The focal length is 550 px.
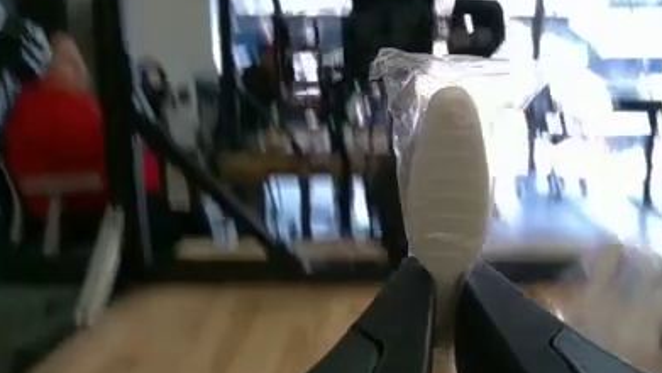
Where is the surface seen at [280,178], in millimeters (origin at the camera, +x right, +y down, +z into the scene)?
(-155, -24, 1781)

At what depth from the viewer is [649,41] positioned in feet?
12.544

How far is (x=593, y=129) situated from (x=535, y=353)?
14.715 feet

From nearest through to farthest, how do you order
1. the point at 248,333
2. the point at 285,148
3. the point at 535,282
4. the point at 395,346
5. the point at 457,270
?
1. the point at 395,346
2. the point at 457,270
3. the point at 248,333
4. the point at 535,282
5. the point at 285,148

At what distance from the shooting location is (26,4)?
3.393 meters

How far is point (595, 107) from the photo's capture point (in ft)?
13.199

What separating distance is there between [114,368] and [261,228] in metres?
0.256

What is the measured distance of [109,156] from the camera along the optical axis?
73.5 centimetres

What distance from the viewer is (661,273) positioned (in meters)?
0.309

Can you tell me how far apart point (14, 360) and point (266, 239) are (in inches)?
11.93

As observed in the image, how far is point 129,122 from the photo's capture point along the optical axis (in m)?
0.728

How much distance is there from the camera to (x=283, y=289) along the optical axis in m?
0.741

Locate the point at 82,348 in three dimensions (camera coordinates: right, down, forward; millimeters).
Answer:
(-259, 170, 611)

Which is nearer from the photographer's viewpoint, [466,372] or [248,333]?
[466,372]

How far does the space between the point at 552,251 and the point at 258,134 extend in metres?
1.485

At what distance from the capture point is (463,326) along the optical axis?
8.9 centimetres

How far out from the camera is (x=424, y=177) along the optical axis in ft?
0.326

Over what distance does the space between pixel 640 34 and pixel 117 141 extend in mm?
4170

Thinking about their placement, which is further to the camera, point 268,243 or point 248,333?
point 268,243

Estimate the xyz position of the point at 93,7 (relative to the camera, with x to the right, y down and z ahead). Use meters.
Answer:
(-0.285, -0.217, 0.705)

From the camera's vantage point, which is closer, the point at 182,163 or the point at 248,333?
the point at 248,333

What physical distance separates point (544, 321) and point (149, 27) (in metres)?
3.949

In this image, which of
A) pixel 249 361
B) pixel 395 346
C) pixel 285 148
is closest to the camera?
pixel 395 346
